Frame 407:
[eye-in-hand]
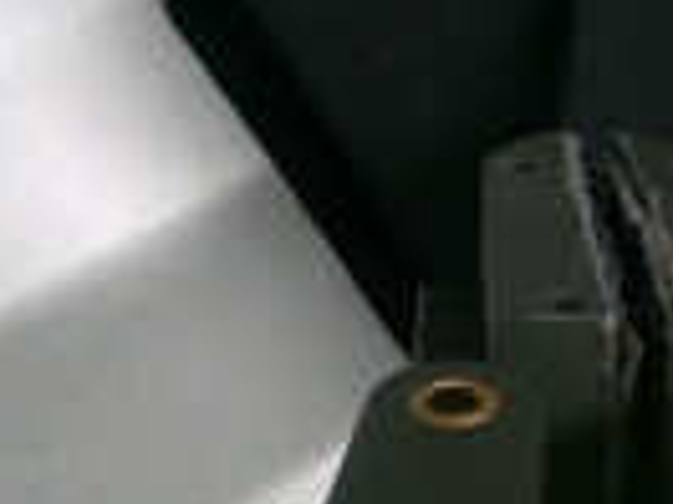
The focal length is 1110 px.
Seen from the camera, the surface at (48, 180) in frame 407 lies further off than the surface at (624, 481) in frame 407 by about 52 mm.
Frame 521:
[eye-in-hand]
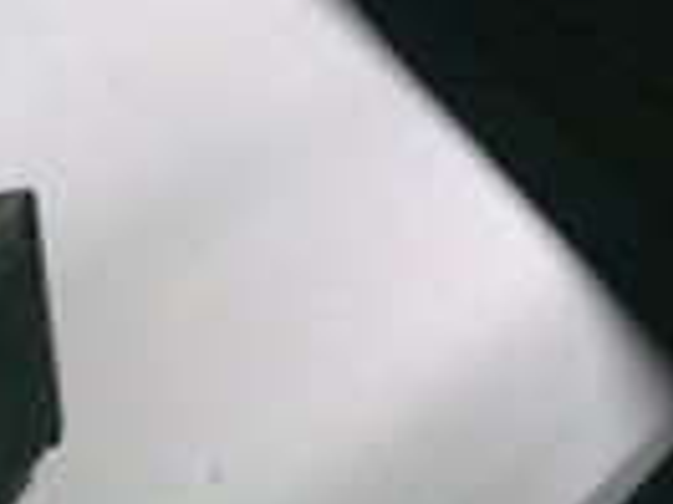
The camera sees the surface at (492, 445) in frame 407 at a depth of 68 mm.
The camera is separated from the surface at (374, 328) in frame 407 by 132 mm.
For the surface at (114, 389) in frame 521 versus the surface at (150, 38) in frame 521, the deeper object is the surface at (150, 38) in frame 521.
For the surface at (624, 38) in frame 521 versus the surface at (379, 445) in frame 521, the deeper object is the surface at (624, 38) in frame 521.
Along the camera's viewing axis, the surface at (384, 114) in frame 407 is 134 mm out.
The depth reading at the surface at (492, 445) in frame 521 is 197 mm.
